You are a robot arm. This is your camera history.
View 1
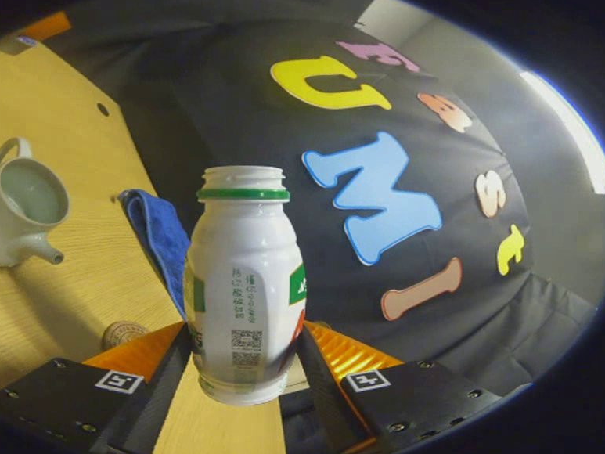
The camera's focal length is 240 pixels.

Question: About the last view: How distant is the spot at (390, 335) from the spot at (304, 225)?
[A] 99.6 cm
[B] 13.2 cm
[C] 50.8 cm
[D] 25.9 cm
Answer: [C] 50.8 cm

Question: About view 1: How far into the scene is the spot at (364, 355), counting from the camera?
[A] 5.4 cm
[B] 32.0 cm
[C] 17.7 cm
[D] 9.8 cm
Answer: [D] 9.8 cm

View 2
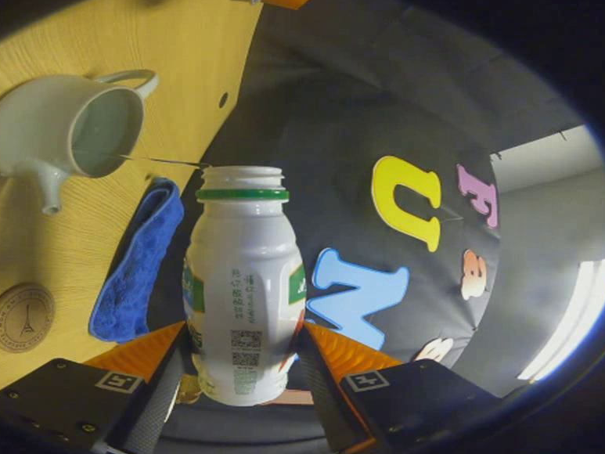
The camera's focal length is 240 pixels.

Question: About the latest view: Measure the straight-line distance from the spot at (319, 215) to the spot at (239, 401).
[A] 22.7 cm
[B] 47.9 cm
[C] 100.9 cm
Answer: [B] 47.9 cm

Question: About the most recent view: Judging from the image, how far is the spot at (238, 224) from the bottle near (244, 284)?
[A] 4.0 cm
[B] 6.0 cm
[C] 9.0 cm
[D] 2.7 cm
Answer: [D] 2.7 cm

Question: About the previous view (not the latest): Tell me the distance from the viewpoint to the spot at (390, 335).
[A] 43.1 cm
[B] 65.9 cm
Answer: [B] 65.9 cm

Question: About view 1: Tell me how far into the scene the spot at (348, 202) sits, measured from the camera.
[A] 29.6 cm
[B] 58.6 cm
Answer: [B] 58.6 cm

